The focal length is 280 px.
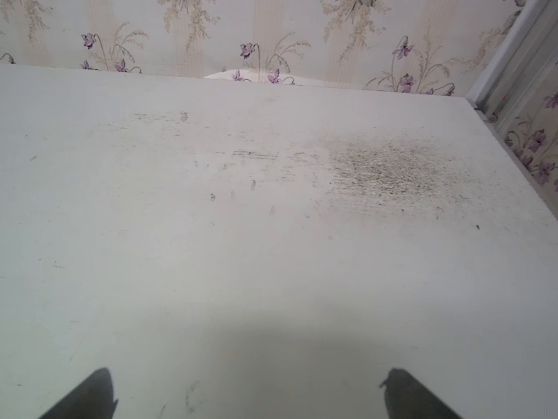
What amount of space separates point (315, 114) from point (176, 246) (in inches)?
8.95

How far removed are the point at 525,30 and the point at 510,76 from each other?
0.047 metres

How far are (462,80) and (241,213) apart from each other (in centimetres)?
38.8

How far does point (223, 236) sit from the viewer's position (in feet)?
0.714

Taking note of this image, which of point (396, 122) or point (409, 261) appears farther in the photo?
point (396, 122)

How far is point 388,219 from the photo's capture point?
0.248m

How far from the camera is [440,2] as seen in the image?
0.377 metres

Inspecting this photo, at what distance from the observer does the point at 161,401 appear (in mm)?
142

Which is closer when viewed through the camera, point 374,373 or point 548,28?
point 374,373

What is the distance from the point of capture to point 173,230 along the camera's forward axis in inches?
8.47

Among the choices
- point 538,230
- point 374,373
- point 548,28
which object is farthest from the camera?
point 548,28

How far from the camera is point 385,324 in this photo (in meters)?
0.187

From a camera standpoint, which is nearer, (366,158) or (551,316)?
(551,316)

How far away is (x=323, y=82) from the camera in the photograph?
43.3cm

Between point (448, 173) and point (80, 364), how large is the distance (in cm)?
33.7

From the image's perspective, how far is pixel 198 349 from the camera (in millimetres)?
161

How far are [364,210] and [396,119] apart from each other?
15.6 cm

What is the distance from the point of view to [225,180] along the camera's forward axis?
0.259 m

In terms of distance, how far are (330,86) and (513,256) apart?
0.997 ft

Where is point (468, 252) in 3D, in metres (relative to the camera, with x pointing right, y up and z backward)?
(0.144, -0.032, -0.234)

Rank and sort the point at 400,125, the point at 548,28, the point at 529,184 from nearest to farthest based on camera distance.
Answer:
the point at 529,184 < the point at 400,125 < the point at 548,28

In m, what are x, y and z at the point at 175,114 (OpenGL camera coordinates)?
(-0.124, 0.105, -0.324)

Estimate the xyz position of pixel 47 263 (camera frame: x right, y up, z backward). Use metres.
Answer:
(-0.168, -0.037, -0.183)
